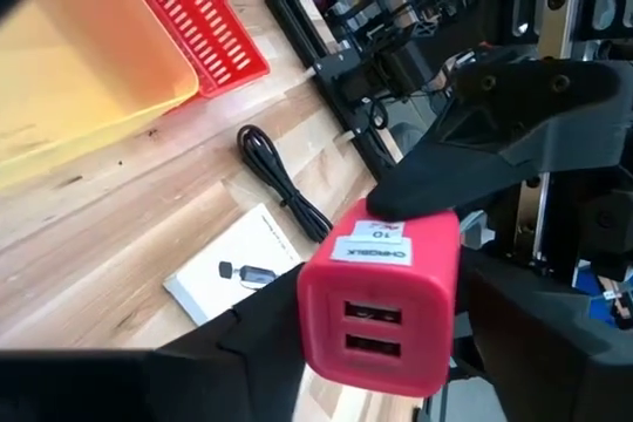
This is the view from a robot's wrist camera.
Input: how far to the red USB charger block at (380, 301) from the fingertips
Output: 33 millimeters.
